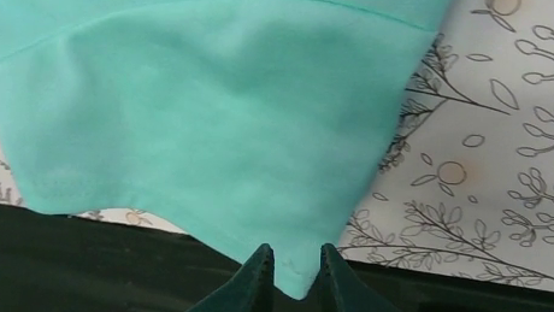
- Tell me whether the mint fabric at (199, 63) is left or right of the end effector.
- For the mint fabric at (199, 63), it's left.
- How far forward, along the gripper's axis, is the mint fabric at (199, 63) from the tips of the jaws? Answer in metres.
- Still 0.055 m.
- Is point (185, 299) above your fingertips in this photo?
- No.
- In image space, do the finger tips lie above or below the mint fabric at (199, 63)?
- The finger tips appear below the mint fabric at (199, 63) in the shot.
